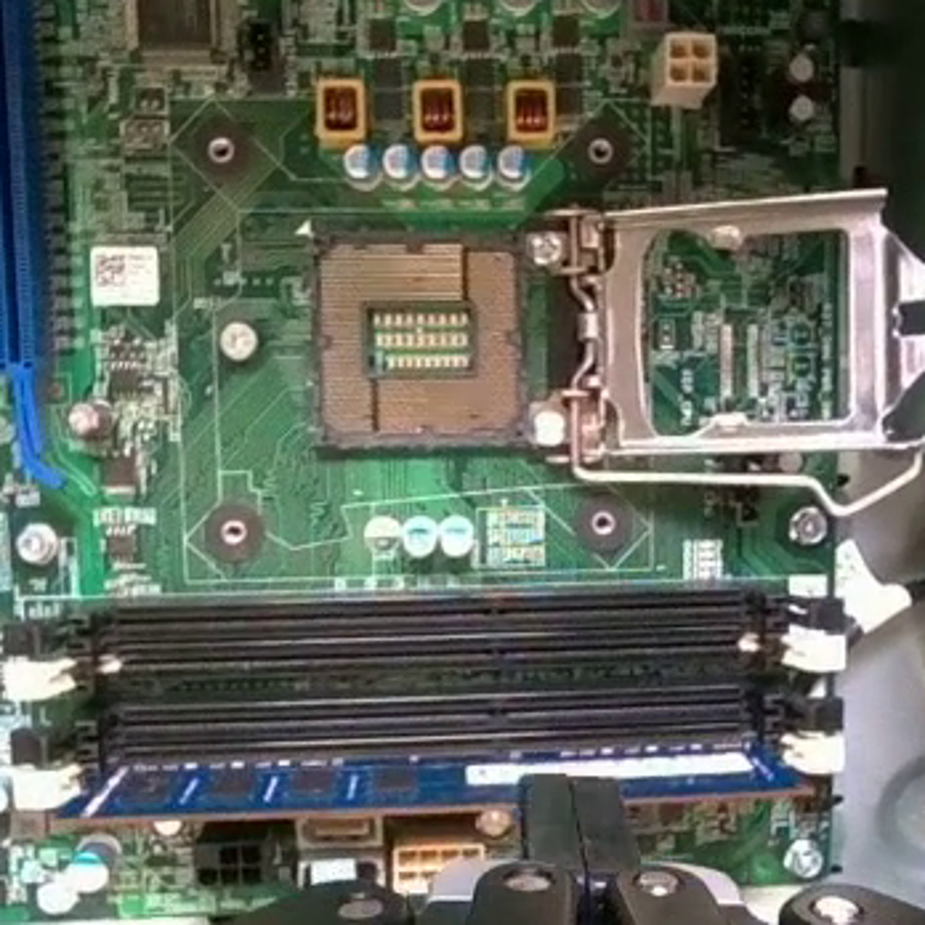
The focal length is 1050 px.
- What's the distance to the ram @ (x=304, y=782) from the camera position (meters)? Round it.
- Approx. 0.20 meters.
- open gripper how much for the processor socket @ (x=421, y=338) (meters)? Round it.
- Approx. 0.04 meters.
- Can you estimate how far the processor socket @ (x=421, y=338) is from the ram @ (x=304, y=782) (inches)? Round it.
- Approx. 4 inches.
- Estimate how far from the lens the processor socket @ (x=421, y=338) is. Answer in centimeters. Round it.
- Approx. 21 centimeters.
